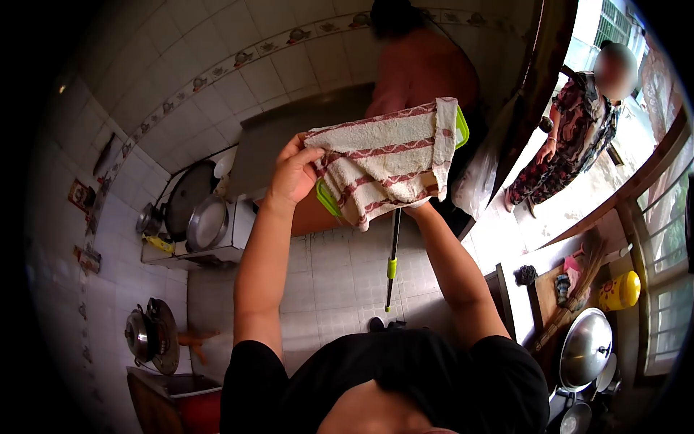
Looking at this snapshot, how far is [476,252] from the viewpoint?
147.5cm

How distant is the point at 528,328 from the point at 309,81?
5.283 ft

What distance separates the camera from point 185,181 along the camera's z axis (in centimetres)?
136.9

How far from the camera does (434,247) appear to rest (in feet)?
1.32

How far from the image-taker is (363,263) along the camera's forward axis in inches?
62.23

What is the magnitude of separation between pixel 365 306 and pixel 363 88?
1.73 m

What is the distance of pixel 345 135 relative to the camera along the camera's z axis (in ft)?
1.05

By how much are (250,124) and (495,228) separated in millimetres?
1998

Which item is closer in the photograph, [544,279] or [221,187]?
[544,279]

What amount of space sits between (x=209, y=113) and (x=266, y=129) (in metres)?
0.47

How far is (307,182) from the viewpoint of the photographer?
0.35 meters

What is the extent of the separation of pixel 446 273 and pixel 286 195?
0.31m

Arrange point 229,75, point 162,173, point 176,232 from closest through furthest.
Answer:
point 229,75 < point 176,232 < point 162,173

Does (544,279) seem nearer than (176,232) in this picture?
Yes

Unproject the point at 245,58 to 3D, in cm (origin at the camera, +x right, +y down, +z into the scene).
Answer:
(-68.7, -94.1, 86.8)

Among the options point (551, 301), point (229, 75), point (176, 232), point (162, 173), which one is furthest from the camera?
point (162, 173)

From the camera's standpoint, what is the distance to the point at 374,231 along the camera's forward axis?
173.8cm

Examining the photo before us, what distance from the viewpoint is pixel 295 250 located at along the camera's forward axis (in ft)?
5.49

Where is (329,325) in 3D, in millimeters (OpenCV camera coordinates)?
(-253, 728, 1438)

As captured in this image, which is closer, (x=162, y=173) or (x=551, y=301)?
(x=551, y=301)

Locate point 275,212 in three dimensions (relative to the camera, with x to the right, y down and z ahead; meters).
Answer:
(-0.135, -0.015, 0.315)

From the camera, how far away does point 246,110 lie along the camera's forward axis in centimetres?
118.1

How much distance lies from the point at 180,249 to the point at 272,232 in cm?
140.1
